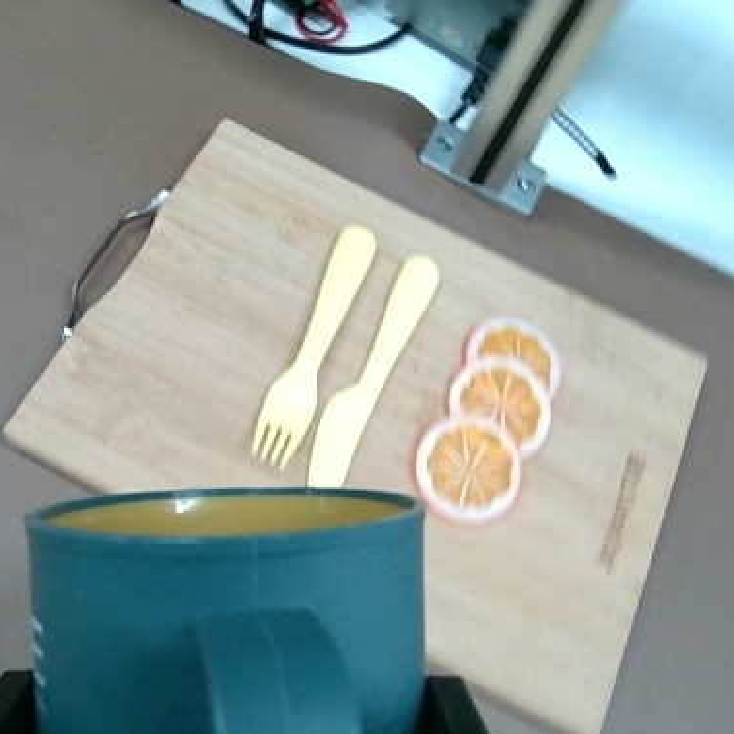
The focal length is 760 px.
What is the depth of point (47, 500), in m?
0.380
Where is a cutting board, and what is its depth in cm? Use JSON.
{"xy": [146, 404], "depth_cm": 38.9}
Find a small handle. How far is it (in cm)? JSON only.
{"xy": [284, 707], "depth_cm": 10.0}
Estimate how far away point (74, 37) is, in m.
0.490
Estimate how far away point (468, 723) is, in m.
0.133
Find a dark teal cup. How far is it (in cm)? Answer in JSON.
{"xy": [228, 637], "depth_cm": 10.7}
